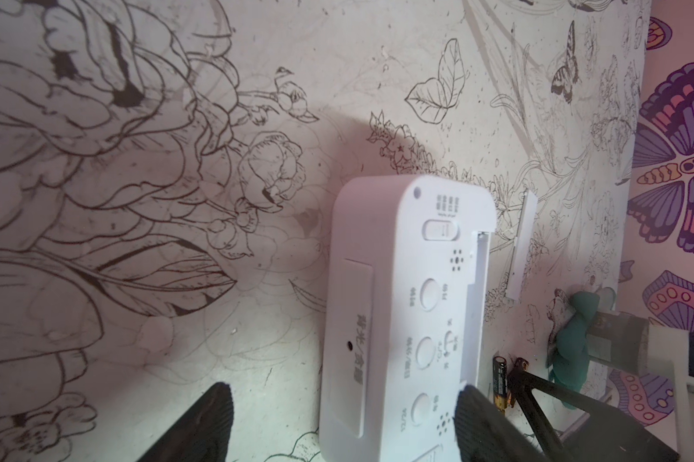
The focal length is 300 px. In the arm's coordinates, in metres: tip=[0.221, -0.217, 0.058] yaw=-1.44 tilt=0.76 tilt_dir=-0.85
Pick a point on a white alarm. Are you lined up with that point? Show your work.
White alarm: pixel (411, 225)
Where the gripper would land if lowered vertically: (278, 348)
Offset right in the picture ≈ 0.032 m
Offset up in the picture ≈ 0.052 m
Picture right, in the arm's axes = (cos(yaw), sin(yaw)) = (cos(-1.44), sin(-1.44)) = (0.130, -0.991)
Picture up, in the arm's axes = (-sin(yaw), cos(yaw)) = (0.991, 0.130)
Move = offset right · picture right + offset up · picture up = 0.032 · (0.130, -0.991) + 0.052 · (0.991, 0.130) = (0.056, -0.025) m
Target = tip + move = (0.221, -0.217) + (0.056, -0.025) = (0.277, -0.242) m
Length of the move = √(0.056² + (-0.025)²) = 0.061 m
Lined up (within 0.02 m)? 0.061 ≥ 0.02, so no
